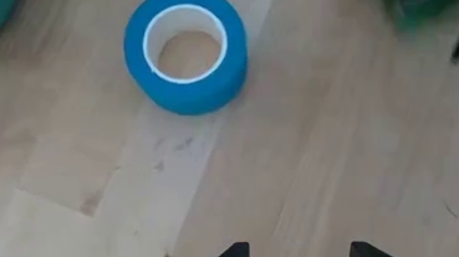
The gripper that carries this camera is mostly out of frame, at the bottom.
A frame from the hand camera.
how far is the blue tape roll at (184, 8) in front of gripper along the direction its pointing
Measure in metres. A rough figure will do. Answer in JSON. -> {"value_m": 0.13}
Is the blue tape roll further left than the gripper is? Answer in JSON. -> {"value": true}
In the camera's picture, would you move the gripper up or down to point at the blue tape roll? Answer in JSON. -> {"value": "up"}
